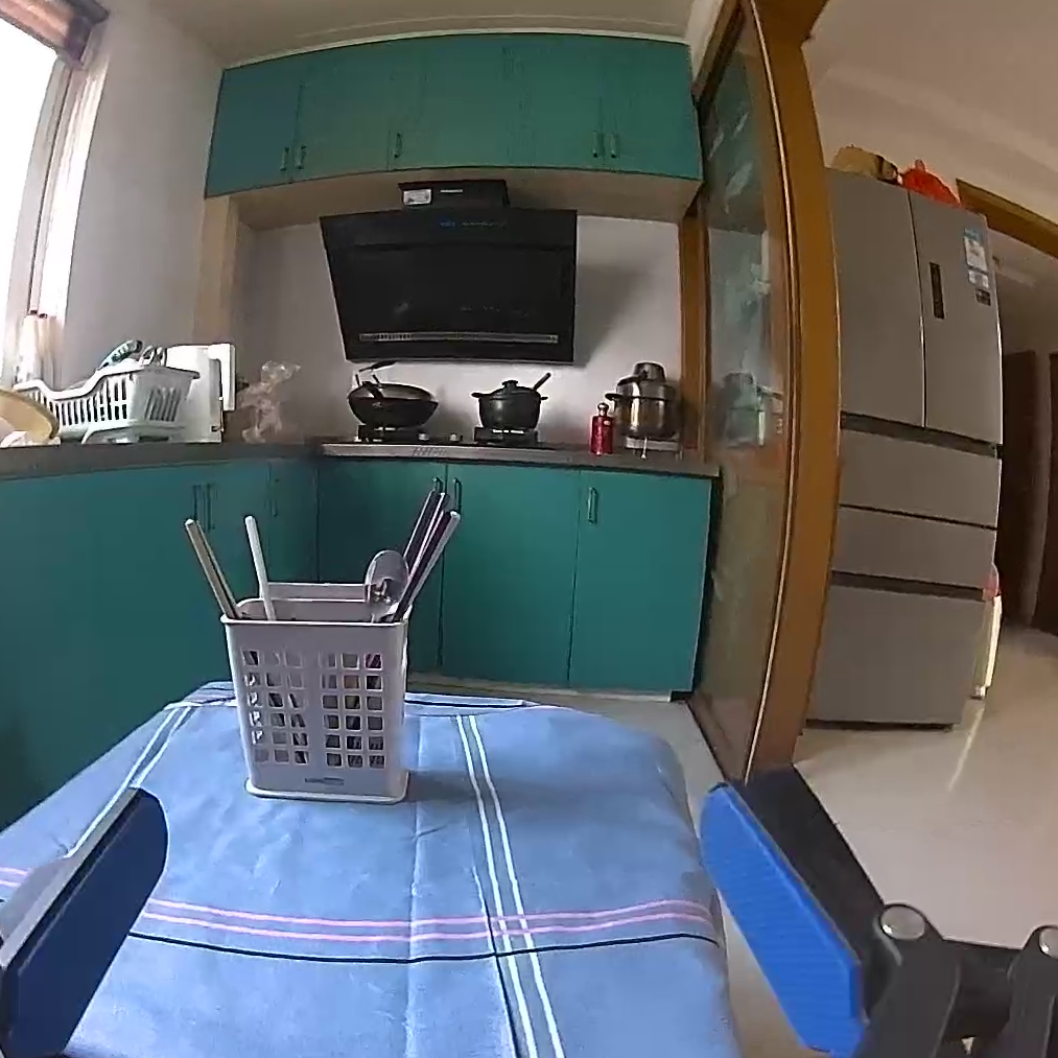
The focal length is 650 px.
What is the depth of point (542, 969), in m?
0.334
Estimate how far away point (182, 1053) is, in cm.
25.1
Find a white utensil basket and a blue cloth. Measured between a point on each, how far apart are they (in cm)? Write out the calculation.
White utensil basket: at (315, 677), depth ≈ 49.8 cm
Blue cloth: at (489, 964), depth ≈ 34.0 cm
Difference in the image plane ≈ 20.0 cm
Depth difference = 49.8 − 34.0 = 15.8 cm
Straight-line distance = √(difference in the image plane² + depth difference²) = √(20.0² + 15.8²) = 25.5 cm
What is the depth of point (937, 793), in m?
1.382
